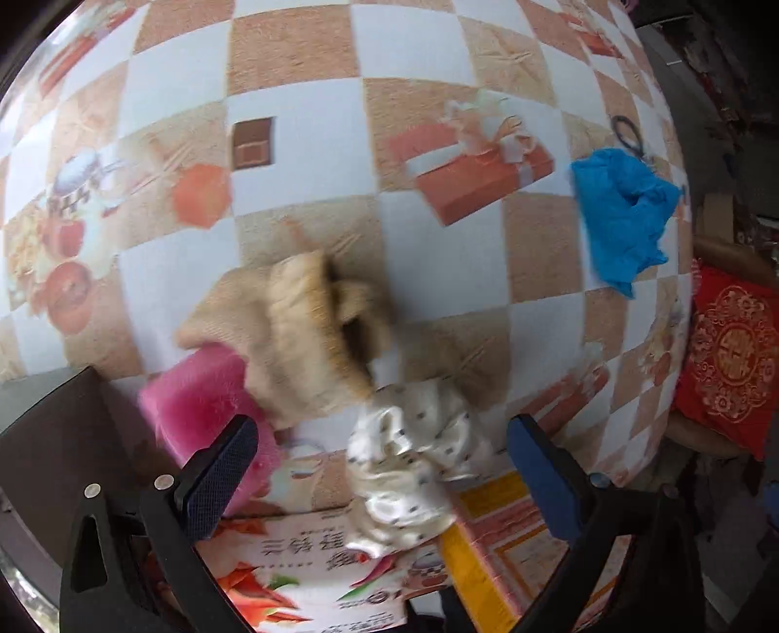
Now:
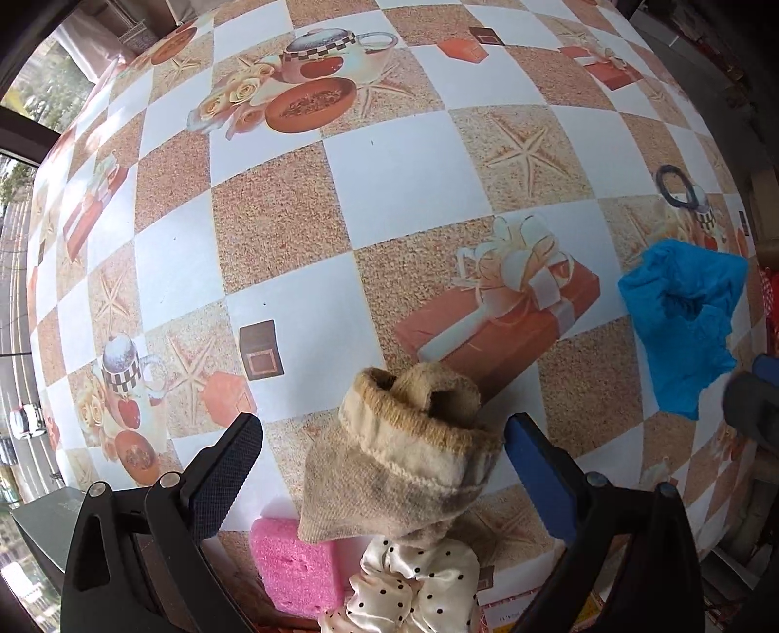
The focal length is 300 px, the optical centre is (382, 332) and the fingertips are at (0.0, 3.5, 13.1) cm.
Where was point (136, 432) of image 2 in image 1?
[74, 260]
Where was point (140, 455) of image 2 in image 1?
[74, 290]
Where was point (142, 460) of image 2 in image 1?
[75, 297]
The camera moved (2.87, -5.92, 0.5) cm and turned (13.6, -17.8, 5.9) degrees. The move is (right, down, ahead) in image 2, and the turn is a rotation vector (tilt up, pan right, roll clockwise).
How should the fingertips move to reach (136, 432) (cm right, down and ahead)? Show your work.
Match in image 1: (74, 260)
Lens distortion: too large to triangulate
Depth ≈ 13.6 cm
Right of the camera ≈ -15.8 cm
Down from the camera ≈ 6.4 cm
From the fingertips = (right, down, depth) − fingertips = (-15.8, 6.4, 13.6) − (0.0, 3.5, 13.1) = (-15.8, 2.9, 0.5) cm
Between the fingers? no
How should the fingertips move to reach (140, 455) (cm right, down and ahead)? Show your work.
Match in image 1: (74, 290)
Lens distortion: too large to triangulate
Depth ≈ 13.6 cm
Right of the camera ≈ -15.8 cm
Down from the camera ≈ 8.0 cm
From the fingertips = (right, down, depth) − fingertips = (-15.8, 8.0, 13.6) − (0.0, 3.5, 13.1) = (-15.8, 4.5, 0.5) cm
Between the fingers? no
